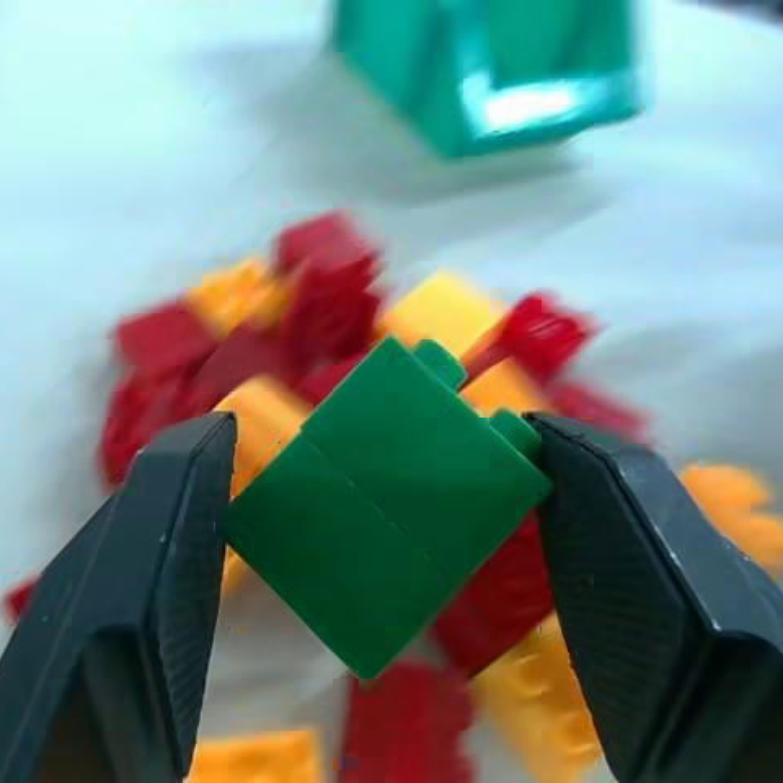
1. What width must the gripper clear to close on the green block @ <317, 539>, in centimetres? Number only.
1.9
